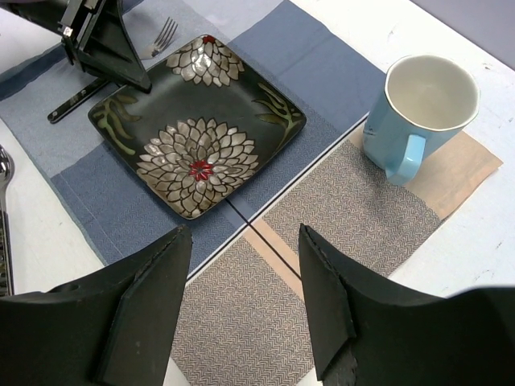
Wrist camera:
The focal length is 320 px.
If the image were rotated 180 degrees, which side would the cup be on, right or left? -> Left.
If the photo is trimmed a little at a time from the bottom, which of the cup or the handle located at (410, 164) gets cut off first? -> The handle.
